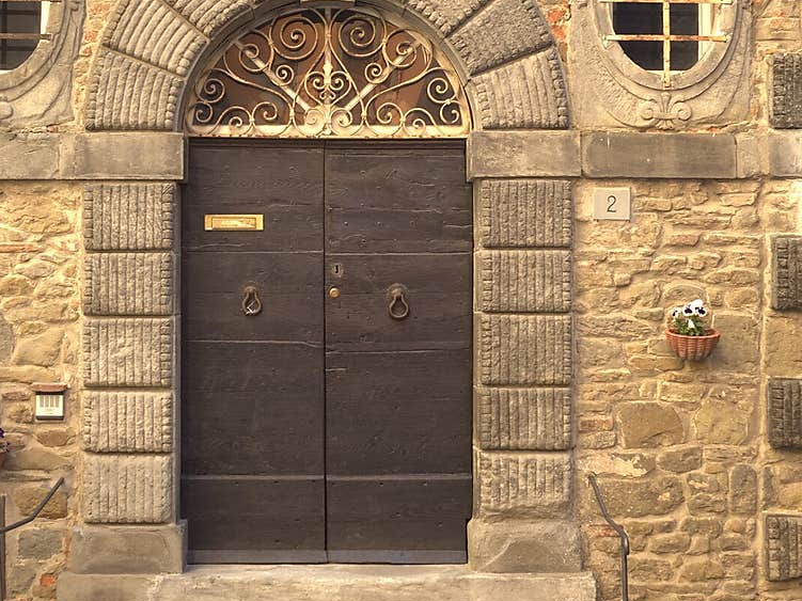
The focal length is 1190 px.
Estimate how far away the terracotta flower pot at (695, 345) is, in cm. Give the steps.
Endpoints: (665, 339), (720, 339)
Physical size ≈ 26.7 cm
Size in the image = 720 − 665 = 55 px
Depth = focal length × physical size / size in the image = 1190 × 26.7 / 55 = 577.7 cm
